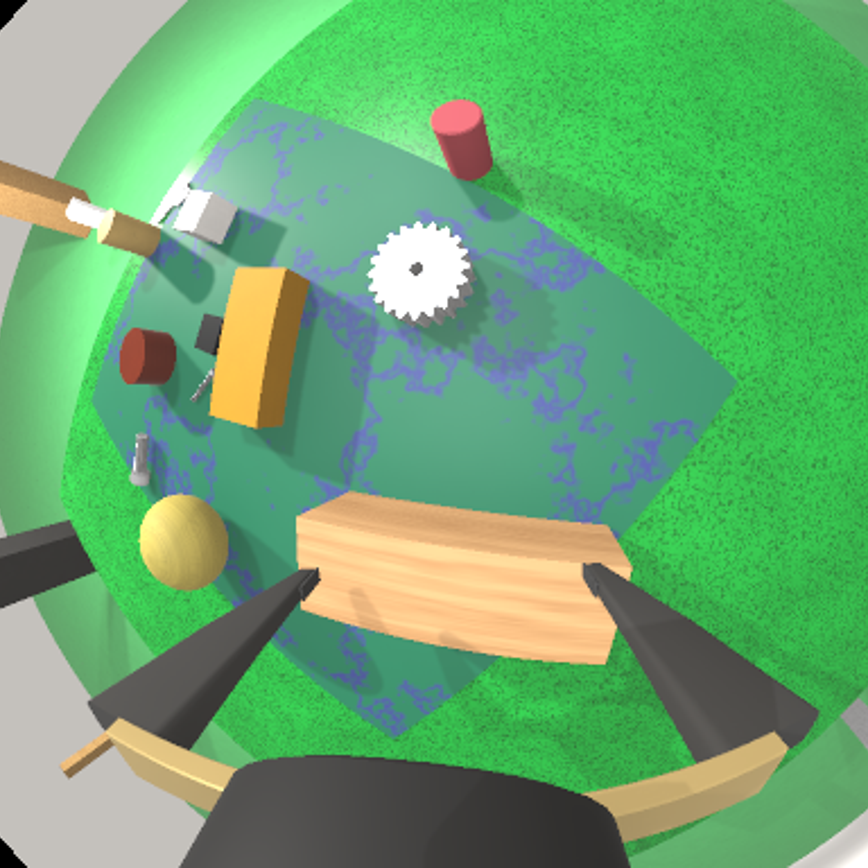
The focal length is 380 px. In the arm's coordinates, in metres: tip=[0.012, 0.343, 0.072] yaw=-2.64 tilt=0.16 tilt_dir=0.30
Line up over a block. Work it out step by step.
Block: pixel (459, 577)
Going straight down, the gripper lands at: (455, 563)
Gap right in the image ~ 0.002 m
Gap up in the image ~ -0.006 m
Image right, in the arm's axes = (cos(yaw), sin(yaw)) = (cos(-2.64), sin(-2.64)) = (-0.877, -0.481)
Image up, in the arm's axes = (-sin(yaw), cos(yaw)) = (0.481, -0.877)
Move = gap right * image right + gap up * image up = 0.002 * (-0.877, -0.481) + (-0.006) * (0.481, -0.877) = (-0.005, 0.004) m
New position = tip + move = (0.012, 0.343) + (-0.005, 0.004) = (0.007, 0.347) m
Length of the move = sqrt((-0.005)**2 + 0.004**2) = 0.006 m
Lined up to begin with (within 0.02 m)? 0.006 < 0.02, so yes
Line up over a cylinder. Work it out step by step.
Cylinder: pixel (462, 139)
Going straight down, the gripper lands at: (455, 563)
Gap right in the image ~ 0.008 m
Gap up in the image ~ 0.196 m
Image right, in the arm's axes = (cos(yaw), sin(yaw)) = (cos(-2.64), sin(-2.64)) = (-0.877, -0.481)
Image up, in the arm's axes = (-sin(yaw), cos(yaw)) = (0.481, -0.877)
Move = gap right * image right + gap up * image up = 0.008 * (-0.877, -0.481) + 0.196 * (0.481, -0.877) = (0.087, -0.176) m
New position = tip + move = (0.012, 0.343) + (0.087, -0.176) = (0.099, 0.167) m
Length of the move = sqrt(0.087**2 + (-0.176)**2) = 0.196 m
Lined up to begin with (within 0.02 m)? 0.196 >= 0.02, so no
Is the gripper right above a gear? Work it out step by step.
Gear: pixel (426, 288)
Going straight down, the gripper lands at: (455, 563)
Gap right in the image ~ -0.016 m
Gap up in the image ~ 0.122 m
Image right, in the arm's axes = (cos(yaw), sin(yaw)) = (cos(-2.64), sin(-2.64)) = (-0.877, -0.481)
Image up, in the arm's axes = (-sin(yaw), cos(yaw)) = (0.481, -0.877)
Move = gap right * image right + gap up * image up = -0.016 * (-0.877, -0.481) + 0.122 * (0.481, -0.877) = (0.073, -0.099) m
New position = tip + move = (0.012, 0.343) + (0.073, -0.099) = (0.085, 0.244) m
Length of the move = sqrt(0.073**2 + (-0.099)**2) = 0.123 m
Lined up (within 0.02 m)? 0.123 >= 0.02, so no
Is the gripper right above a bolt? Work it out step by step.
Bolt: pixel (141, 471)
Going straight down, the gripper lands at: (455, 563)
Gap right in the image ~ -0.277 m
Gap up in the image ~ 0.025 m
Image right, in the arm's axes = (cos(yaw), sin(yaw)) = (cos(-2.64), sin(-2.64)) = (-0.877, -0.481)
Image up, in the arm's axes = (-sin(yaw), cos(yaw)) = (0.481, -0.877)
Move = gap right * image right + gap up * image up = -0.277 * (-0.877, -0.481) + 0.025 * (0.481, -0.877) = (0.255, 0.111) m
New position = tip + move = (0.012, 0.343) + (0.255, 0.111) = (0.267, 0.454) m
Length of the move = sqrt(0.255**2 + 0.111**2) = 0.278 m
Lined up (within 0.02 m)? 0.278 >= 0.02, so no
